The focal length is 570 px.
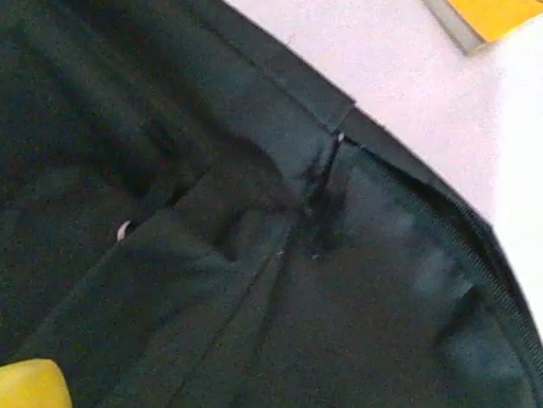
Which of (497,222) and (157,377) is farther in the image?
(497,222)

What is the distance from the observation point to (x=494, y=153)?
13.82 inches

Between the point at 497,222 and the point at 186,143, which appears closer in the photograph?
the point at 186,143

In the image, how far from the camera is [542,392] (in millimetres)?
246

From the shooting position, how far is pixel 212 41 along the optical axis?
249mm

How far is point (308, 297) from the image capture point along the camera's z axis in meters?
0.26

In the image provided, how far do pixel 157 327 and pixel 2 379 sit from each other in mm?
144

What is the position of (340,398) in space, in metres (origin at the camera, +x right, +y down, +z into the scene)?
(0.030, 0.083, 0.244)

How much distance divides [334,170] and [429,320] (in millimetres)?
82

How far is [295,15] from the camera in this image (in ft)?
1.17

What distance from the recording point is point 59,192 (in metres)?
0.23

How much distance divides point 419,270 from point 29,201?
168 mm

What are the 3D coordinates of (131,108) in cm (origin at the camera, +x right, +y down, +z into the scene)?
(-5.7, -3.9, 23.8)

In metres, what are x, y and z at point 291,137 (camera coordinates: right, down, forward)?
(0.009, -0.030, 0.258)

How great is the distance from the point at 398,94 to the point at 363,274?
141 mm

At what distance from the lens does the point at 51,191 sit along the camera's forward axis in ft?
0.74

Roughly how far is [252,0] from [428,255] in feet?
0.65

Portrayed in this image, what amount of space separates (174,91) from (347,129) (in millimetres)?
78

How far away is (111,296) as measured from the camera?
221 millimetres

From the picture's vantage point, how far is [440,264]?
0.857ft
